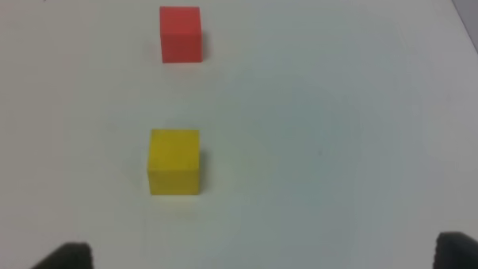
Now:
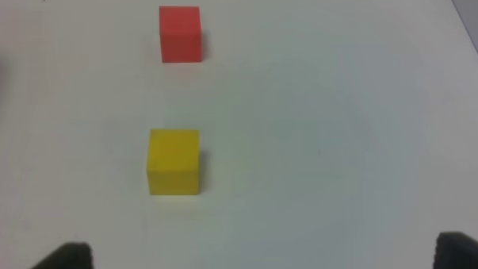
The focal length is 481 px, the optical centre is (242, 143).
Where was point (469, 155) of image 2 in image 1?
[469, 155]
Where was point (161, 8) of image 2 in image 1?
[161, 8]
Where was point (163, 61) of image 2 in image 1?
[164, 61]
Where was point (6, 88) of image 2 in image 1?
[7, 88]
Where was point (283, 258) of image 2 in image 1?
[283, 258]
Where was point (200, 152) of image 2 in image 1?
[201, 152]
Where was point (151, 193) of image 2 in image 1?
[152, 193]
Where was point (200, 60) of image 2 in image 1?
[201, 60]
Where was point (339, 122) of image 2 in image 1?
[339, 122]
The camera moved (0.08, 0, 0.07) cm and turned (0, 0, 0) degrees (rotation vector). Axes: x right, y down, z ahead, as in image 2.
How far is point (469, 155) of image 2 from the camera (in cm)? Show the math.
Match in image 1: (469, 155)
Lens distortion: small
Without the rotation = (469, 155) rotated by (0, 0, 0) degrees = (469, 155)
Parallax in x = 469 - 469 = 0 px, too small to triangulate
Depth by eye ≈ 45.7 cm
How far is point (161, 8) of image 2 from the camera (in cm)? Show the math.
Match in image 1: (161, 8)
Lens distortion: small
Without the rotation = (161, 8) rotated by (0, 0, 0) degrees = (161, 8)
Parallax in x = 161 - 161 = 0 px, too small to triangulate
Depth by eye ≈ 49.4 cm
